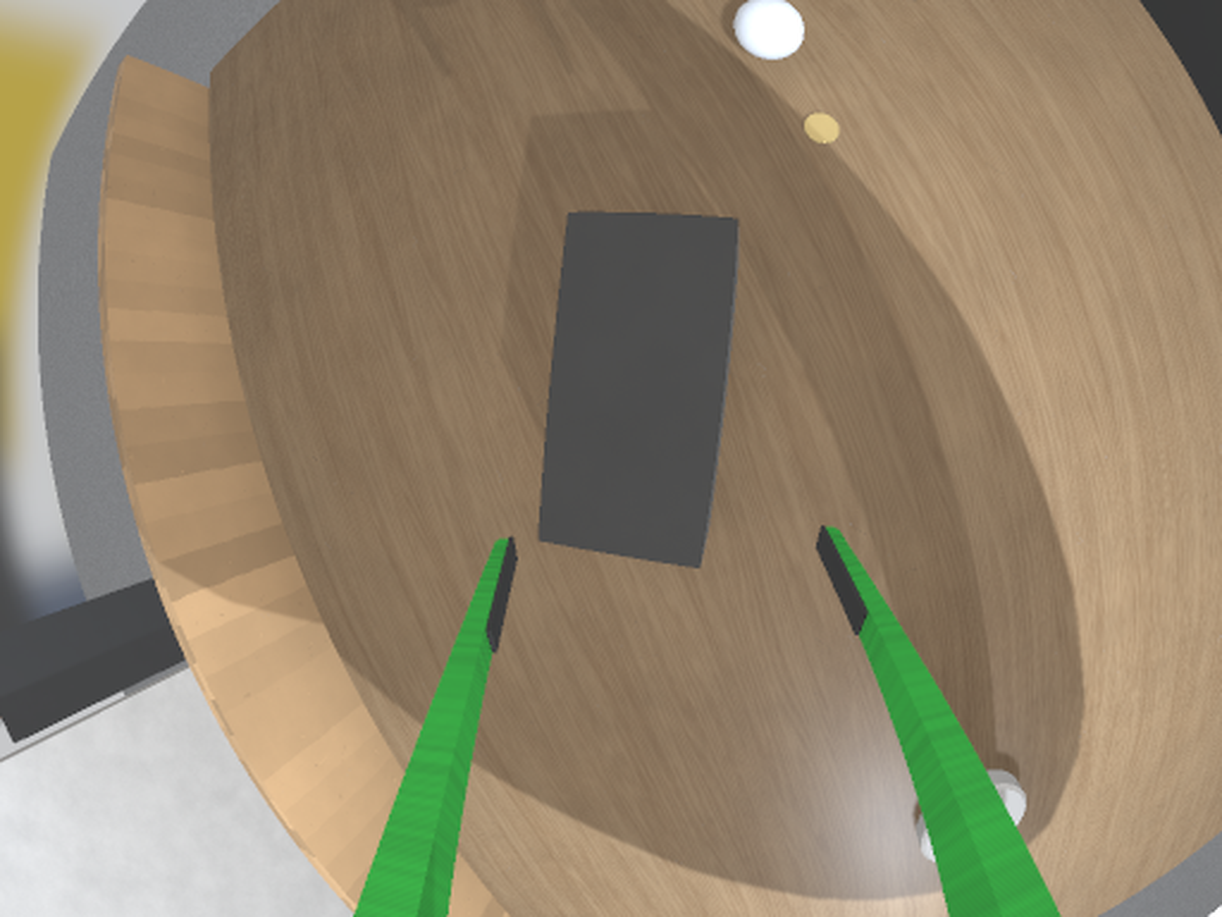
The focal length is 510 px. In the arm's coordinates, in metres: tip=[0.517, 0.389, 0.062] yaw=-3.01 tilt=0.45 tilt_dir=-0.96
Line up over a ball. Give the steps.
Ball: pixel (769, 27)
Spot straight below the gripper: (703, 471)
Offset right in the image ≈ 0.051 m
Offset up in the image ≈ 0.240 m
Image right, in the arm's axes = (cos(yaw), sin(yaw)) = (cos(-3.01), sin(-3.01)) = (-0.991, -0.131)
Image up, in the arm's axes = (-sin(yaw), cos(yaw)) = (0.131, -0.991)
Move = offset right × image right + offset up × image up = 0.051 × (-0.991, -0.131) + 0.240 × (0.131, -0.991) = (-0.019, -0.245) m
Goal = tip + move = (0.517, 0.389) + (-0.019, -0.245) = (0.498, 0.144) m
Length of the move = √((-0.019)² + (-0.245)²) = 0.246 m
Already lined up (within 0.02 m)? 0.246 ≥ 0.02, so no
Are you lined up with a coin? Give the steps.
Coin: pixel (822, 127)
Spot straight below the gripper: (703, 471)
Offset right in the image ≈ 0.077 m
Offset up in the image ≈ 0.190 m
Image right, in the arm's axes = (cos(yaw), sin(yaw)) = (cos(-3.01), sin(-3.01)) = (-0.991, -0.131)
Image up, in the arm's axes = (-sin(yaw), cos(yaw)) = (0.131, -0.991)
Move = offset right × image right + offset up × image up = 0.077 × (-0.991, -0.131) + 0.190 × (0.131, -0.991) = (-0.051, -0.198) m
Goal = tip + move = (0.517, 0.389) + (-0.051, -0.198) = (0.466, 0.191) m
Length of the move = √((-0.051)² + (-0.198)²) = 0.204 m
Lined up (within 0.02 m)? 0.204 ≥ 0.02, so no
